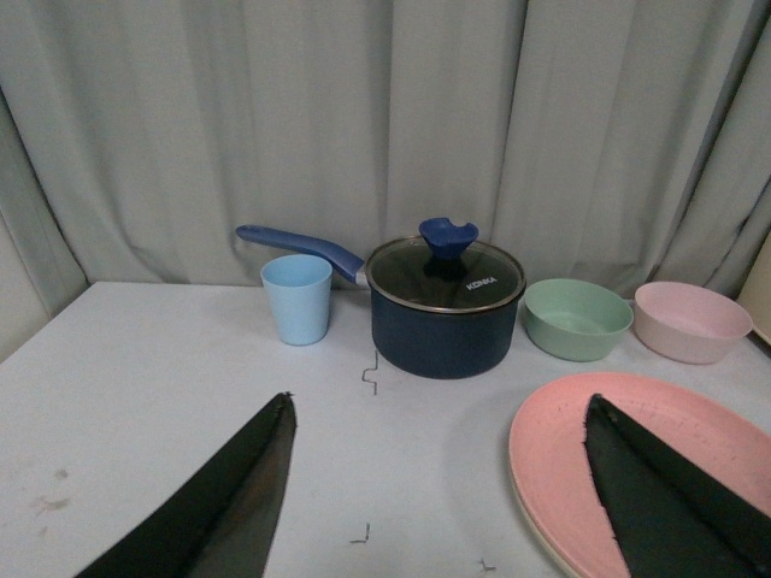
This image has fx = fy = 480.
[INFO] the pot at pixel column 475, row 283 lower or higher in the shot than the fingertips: Higher
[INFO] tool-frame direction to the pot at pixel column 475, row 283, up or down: Down
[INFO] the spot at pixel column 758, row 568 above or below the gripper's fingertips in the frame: Below
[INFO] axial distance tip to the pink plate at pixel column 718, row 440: 219 millimetres
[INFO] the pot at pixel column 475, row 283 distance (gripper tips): 390 millimetres
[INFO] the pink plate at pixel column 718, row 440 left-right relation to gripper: Right
